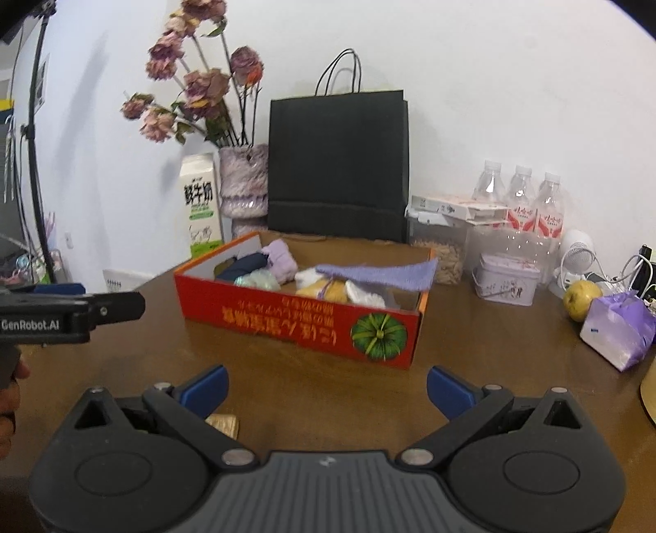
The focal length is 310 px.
Depth estimate for the surface at (547, 287), please. I need it in centimetres.

49.5 centimetres.

Depth estimate for the surface at (379, 152), please. I need it in centimetres.

44.5 centimetres.

Depth estimate for the surface at (338, 265), please. I need it in centimetres.

54.1 centimetres.

